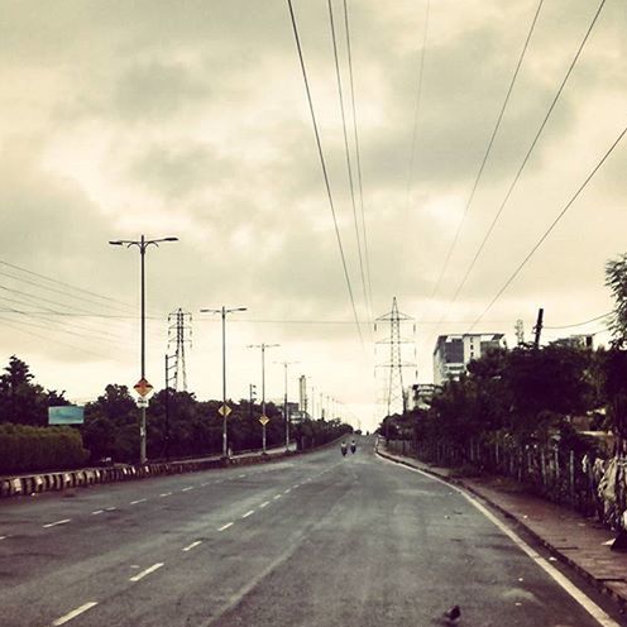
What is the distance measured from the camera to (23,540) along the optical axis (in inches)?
663

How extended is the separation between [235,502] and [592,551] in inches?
588

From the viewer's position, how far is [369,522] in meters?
20.7

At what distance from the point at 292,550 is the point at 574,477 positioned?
9.98 metres

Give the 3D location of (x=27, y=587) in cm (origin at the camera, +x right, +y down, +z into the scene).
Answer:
(-376, 359, 1126)

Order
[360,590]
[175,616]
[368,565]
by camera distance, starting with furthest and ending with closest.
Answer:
[368,565], [360,590], [175,616]

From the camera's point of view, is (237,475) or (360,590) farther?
(237,475)

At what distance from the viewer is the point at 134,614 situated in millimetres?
9441

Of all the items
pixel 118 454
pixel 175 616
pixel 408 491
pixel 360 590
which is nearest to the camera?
pixel 175 616

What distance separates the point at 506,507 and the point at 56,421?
6010 centimetres

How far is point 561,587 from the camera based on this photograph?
37.8 feet

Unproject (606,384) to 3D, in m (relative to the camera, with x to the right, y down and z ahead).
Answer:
(4.98, 1.22, 14.69)

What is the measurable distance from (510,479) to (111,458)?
43.3m

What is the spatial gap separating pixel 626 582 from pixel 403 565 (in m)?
3.63

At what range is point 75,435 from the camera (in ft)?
187

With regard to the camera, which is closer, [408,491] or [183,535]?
[183,535]

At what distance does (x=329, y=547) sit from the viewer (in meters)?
15.8

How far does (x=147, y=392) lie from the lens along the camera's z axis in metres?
43.9

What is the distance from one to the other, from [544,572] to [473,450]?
36.6m

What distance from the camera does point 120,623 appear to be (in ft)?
29.4

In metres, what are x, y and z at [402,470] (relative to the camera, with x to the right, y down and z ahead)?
(5.96, 10.53, 57.60)

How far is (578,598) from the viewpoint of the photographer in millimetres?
10646

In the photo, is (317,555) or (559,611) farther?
(317,555)
